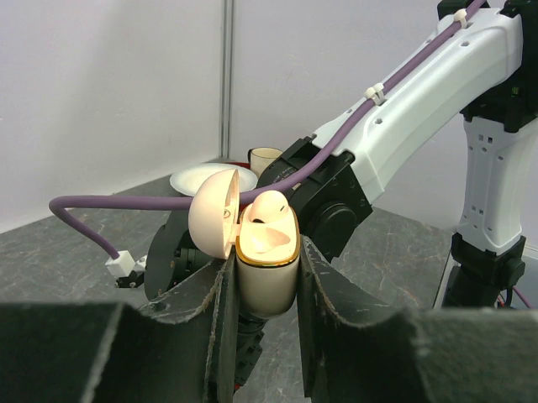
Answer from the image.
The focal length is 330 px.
How far off is the beige case at pixel (x=267, y=247) from whoever took this picture? Answer: about 11.2 centimeters
How distant is the earbud at pixel (x=270, y=206) from the gripper fingertips? Answer: about 2.9 centimeters
